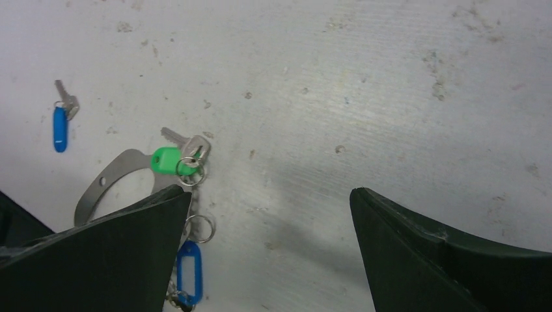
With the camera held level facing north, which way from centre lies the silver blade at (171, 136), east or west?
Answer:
west
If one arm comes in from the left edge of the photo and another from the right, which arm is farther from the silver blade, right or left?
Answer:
right
